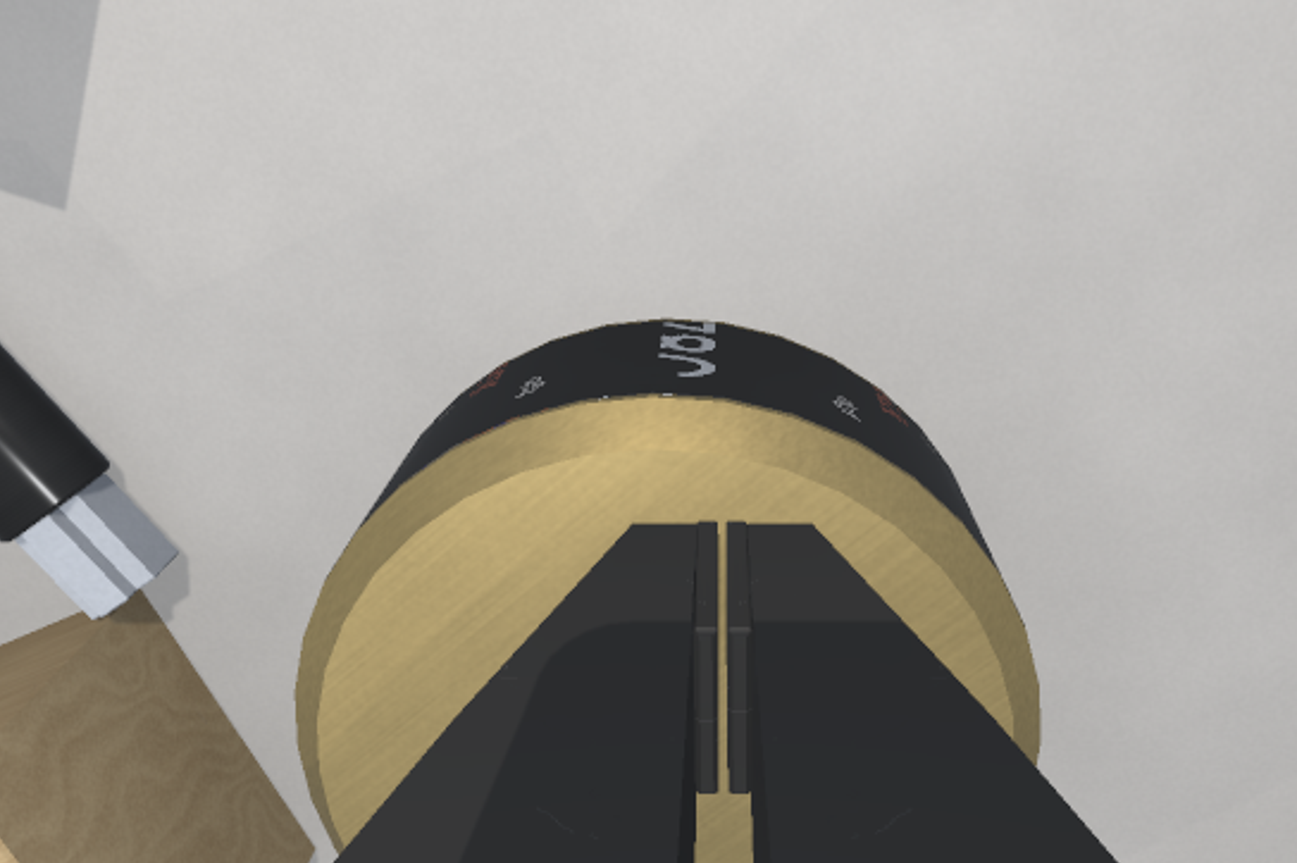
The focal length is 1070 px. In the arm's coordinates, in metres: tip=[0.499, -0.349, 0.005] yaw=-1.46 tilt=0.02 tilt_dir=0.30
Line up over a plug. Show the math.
Plug: at (36, 470)
Where the gripper would land: (722, 576)
Gap right in the picture ~ -0.088 m
Gap up in the picture ~ 0.000 m
Picture right, in the arm's axes = (cos(yaw), sin(yaw)) = (cos(-1.46), sin(-1.46)) = (0.111, -0.994)
Picture up, in the arm's axes = (-sin(yaw), cos(yaw)) = (0.994, 0.111)
Move = gap right * picture right + gap up * picture up = -0.088 * (0.111, -0.994) + 0.000 * (0.994, 0.111) = (-0.010, 0.087) m
Target = tip + move = (0.499, -0.349) + (-0.010, 0.087) = (0.489, -0.262) m
Length of the move = sqrt((-0.010)**2 + 0.087**2) = 0.088 m
Lined up before the move (within 0.02 m)? 0.088 >= 0.02, so no
